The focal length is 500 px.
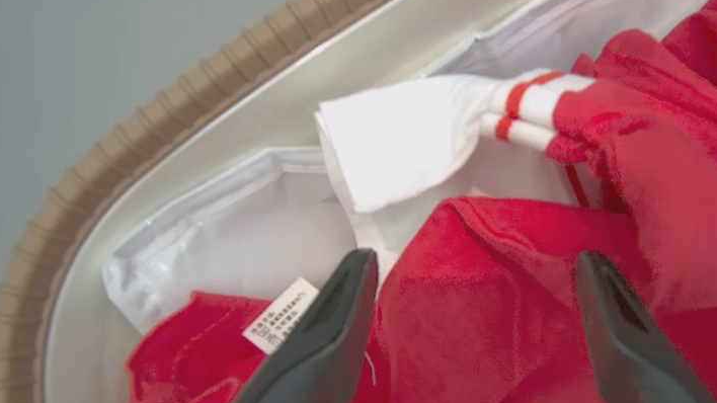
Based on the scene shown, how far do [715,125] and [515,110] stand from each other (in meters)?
0.061

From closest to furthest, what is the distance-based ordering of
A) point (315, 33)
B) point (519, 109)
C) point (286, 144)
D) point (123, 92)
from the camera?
point (519, 109) < point (315, 33) < point (286, 144) < point (123, 92)

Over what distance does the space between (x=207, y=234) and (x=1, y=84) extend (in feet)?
0.829

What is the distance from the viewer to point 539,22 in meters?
0.173

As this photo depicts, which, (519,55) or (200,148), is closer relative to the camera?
(200,148)

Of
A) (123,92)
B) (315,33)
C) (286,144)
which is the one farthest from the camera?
(123,92)

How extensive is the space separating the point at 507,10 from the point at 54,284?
156mm

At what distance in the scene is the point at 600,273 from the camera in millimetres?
88

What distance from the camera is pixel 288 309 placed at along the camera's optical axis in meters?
0.175

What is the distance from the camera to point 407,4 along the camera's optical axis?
0.489 ft

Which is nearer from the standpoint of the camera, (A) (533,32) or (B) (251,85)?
(B) (251,85)

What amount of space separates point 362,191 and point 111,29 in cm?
26.6

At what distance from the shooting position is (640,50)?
0.143 m

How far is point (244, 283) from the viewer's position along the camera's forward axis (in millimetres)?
174

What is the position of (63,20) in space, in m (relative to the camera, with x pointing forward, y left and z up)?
(0.340, 0.173, 0.108)

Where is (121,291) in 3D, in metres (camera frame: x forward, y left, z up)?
(0.149, 0.064, -0.025)

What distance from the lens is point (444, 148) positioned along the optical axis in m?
0.128

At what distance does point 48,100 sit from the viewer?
0.330 meters

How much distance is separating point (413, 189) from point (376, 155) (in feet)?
0.044

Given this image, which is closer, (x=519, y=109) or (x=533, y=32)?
(x=519, y=109)

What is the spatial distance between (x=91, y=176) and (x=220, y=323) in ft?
0.182

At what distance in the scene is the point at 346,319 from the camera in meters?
0.088

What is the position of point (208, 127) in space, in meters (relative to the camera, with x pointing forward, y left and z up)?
(0.147, 0.039, 0.020)
